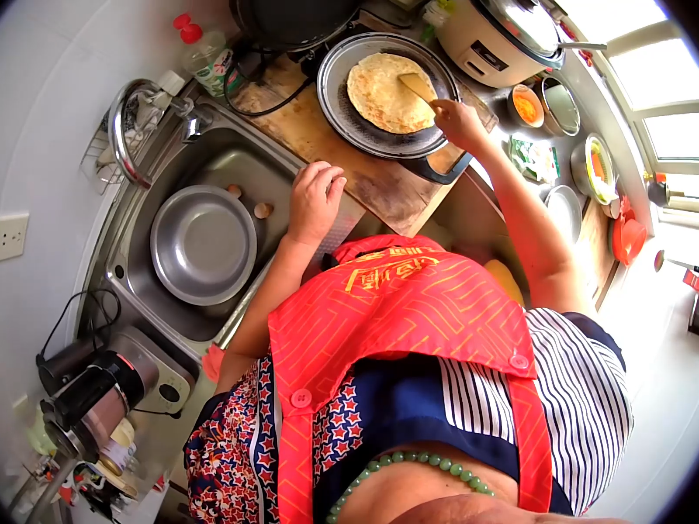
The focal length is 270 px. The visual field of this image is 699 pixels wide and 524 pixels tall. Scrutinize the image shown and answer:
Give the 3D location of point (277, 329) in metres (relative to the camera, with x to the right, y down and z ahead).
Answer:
(-0.071, 0.066, 0.253)

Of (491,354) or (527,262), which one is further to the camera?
(527,262)

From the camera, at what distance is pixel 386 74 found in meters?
0.456

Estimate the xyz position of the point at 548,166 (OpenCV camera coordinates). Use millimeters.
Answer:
(577, -270, 579)

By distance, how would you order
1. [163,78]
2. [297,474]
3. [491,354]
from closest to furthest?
[297,474] < [491,354] < [163,78]

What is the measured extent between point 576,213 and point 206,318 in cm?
122.6

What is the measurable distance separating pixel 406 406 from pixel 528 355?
0.109m

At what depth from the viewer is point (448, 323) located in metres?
0.175

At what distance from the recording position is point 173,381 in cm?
52.7

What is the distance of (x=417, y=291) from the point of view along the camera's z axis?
0.206 m

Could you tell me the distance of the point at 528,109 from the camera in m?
0.541

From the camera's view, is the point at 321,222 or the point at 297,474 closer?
the point at 297,474

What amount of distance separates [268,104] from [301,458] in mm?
597

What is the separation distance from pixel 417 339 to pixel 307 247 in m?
0.265

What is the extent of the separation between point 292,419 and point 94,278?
75.3cm

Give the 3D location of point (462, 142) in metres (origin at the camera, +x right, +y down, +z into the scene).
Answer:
(0.177, -0.183, 0.361)

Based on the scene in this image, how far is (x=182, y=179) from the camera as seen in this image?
0.619m

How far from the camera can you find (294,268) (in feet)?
1.283

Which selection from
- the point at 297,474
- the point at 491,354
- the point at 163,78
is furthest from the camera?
the point at 163,78

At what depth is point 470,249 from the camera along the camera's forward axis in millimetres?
1609

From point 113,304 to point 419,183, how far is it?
882mm

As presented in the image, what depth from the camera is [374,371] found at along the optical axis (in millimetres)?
187
